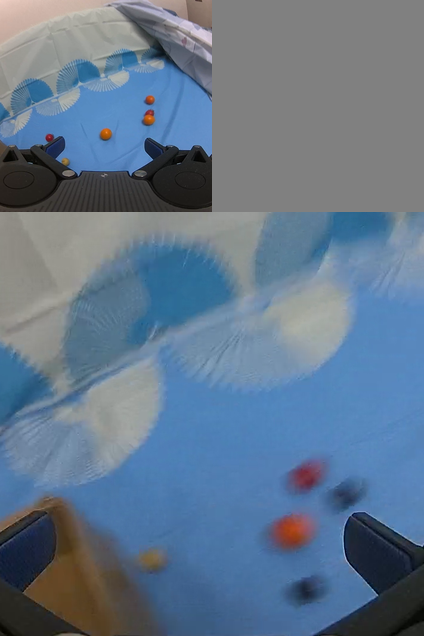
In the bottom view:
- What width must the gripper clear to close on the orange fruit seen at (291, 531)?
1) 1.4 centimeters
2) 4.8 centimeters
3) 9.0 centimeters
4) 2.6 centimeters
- 2)
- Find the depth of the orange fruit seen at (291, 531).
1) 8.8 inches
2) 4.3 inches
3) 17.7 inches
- 3)
